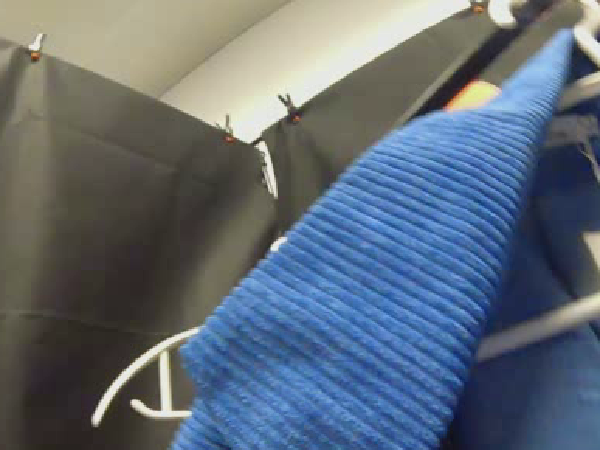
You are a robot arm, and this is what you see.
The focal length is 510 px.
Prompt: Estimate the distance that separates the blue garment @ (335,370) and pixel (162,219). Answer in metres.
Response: I get 0.901 metres.

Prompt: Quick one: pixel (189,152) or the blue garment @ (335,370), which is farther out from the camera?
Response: pixel (189,152)

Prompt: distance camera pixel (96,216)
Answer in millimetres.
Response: Pixel (96,216) sits about 848 millimetres away.

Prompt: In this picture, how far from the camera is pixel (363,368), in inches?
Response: I'd say 4.1 inches.

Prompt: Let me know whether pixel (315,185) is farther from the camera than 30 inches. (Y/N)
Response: Y

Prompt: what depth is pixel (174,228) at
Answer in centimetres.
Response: Somewhere near 96.6 centimetres.

